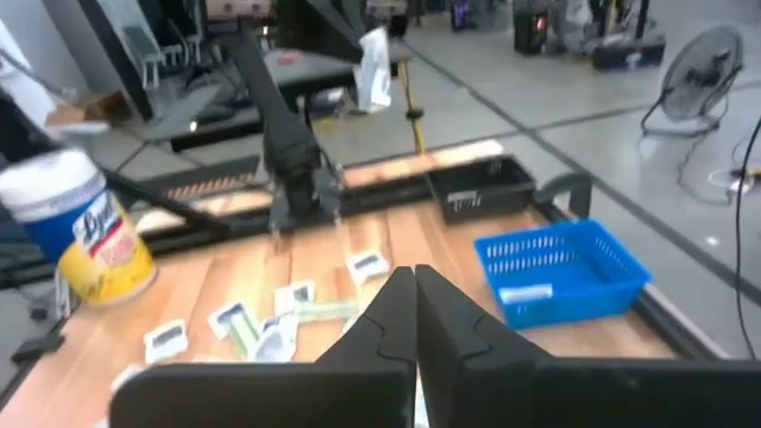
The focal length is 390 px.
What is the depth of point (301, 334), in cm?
46.1
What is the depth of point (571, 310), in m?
0.395
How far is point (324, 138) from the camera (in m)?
3.371
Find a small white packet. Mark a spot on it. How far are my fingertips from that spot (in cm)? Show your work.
Where the fingertips would meet: pixel (414, 281), depth ≈ 10.9 cm
Small white packet: pixel (164, 340), depth ≈ 48.7 cm
Forward = object depth - fingertip depth = 48.7 - 10.9 = 37.8 cm
Right of the fingertips ≈ -28.1 cm
Down from the fingertips ≈ 14.0 cm
Distance = √(forward² + right² + down²) = √(37.8² + (-28.1)² + 14.0²) = 49.1 cm
